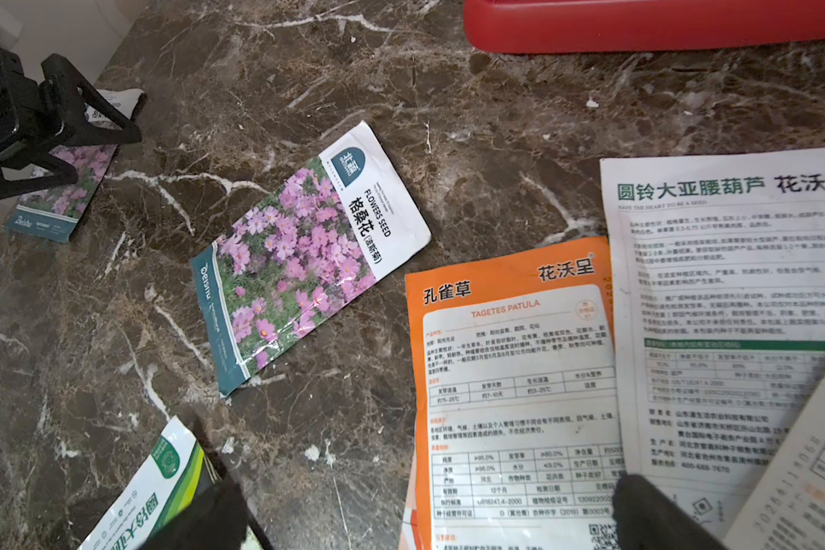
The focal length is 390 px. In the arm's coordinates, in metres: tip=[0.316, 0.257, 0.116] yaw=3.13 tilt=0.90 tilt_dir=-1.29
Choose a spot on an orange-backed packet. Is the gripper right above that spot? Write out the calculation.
Orange-backed packet: pixel (511, 320)
Where the gripper would land: (497, 475)
Gap right in the picture ≈ 0.011 m
Gap up in the picture ≈ 0.066 m
Picture right, in the arm's axes = (cos(yaw), sin(yaw)) = (cos(3.13), sin(3.13)) = (-1.000, 0.012)
Picture up, in the arm's axes = (-sin(yaw), cos(yaw)) = (-0.012, -1.000)
Move = gap right · picture right + gap up · picture up = 0.011 · (-1.000, 0.012) + 0.066 · (-0.012, -1.000) = (-0.012, -0.066) m
New position = tip + move = (0.316, 0.257) + (-0.012, -0.066) = (0.304, 0.191) m
Length of the move = √((-0.012)² + (-0.066)²) = 0.067 m
Lined up (within 0.02 m)? 0.067 ≥ 0.02, so no
